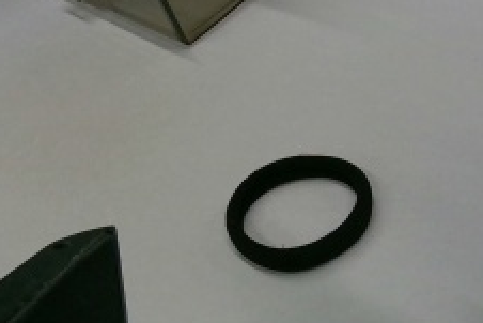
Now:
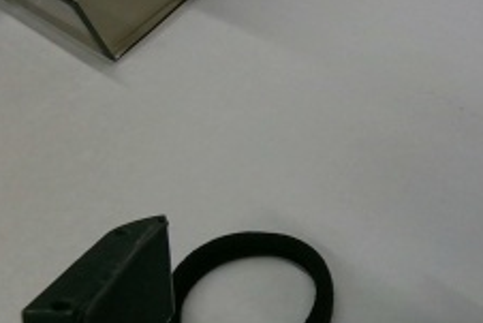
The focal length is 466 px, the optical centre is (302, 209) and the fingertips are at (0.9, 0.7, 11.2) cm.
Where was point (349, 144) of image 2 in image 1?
[389, 95]
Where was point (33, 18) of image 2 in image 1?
[121, 19]
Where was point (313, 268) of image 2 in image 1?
[356, 183]
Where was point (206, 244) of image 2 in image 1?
[266, 167]
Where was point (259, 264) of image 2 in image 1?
[310, 184]
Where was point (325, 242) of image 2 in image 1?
[366, 166]
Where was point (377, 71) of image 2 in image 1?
[414, 41]
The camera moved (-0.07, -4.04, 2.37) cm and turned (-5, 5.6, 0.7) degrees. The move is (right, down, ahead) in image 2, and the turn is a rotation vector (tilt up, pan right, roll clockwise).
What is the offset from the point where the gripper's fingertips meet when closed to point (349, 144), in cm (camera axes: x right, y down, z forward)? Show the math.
Same point in image 1: (389, 95)
Lens distortion: small
Without the rotation = (389, 95) rotated by (5, -5.6, -0.7) degrees = (342, 52)
Shift in y = 52 − 144 = -92 px
Pixels from centre = 52 − 209 = -157 px
Depth = (focal length × move down − pixels from centre × move ahead) / shift = (466 × (-4.04) − (-157) × 2.37) / (-92) = (-1882.64 − (-372.09)) / (-92) = -1510.55 / (-92) = 16.4 cm
Right of the camera = (x − centre x) × depth / focal length = (349 − 302) × 16.4 / 466 = 1.7 cm
Down from the camera = (y − centre y) × depth / focal length = (144 − 209) × 16.4 / 466 = -2.3 cm
From the fingertips = (right, down, depth) − fingertips = (1.7, -2.3, 16.4) − (0.9, 0.7, 11.2) = (0.8, -3.0, 5.2) cm
Between the fingers? no
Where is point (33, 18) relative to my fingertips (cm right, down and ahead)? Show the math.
Same point in image 1: (121, 19)
Lens distortion: small
Without the rotation = (121, 19) rotated by (5, -5.6, -0.7) degrees = (54, -38)
Shift in y = -38 − 18 = -56 px
Pixels from centre = -38 − 209 = -247 px
Depth = (focal length × move down − pixels from centre × move ahead) / shift = (466 × (-4.04) − (-247) × 2.37) / (-56) = (-1882.64 − (-585.39)) / (-56) = -1297.25 / (-56) = 23.2 cm
Right of the camera ≈ -13.6 cm
Down from the camera ≈ -9.6 cm
From the fingertips = (right, down, depth) − fingertips = (-13.6, -9.6, 23.2) − (0.9, 0.7, 11.2) = (-14.5, -10.3, 12.0) cm
Between the fingers? no
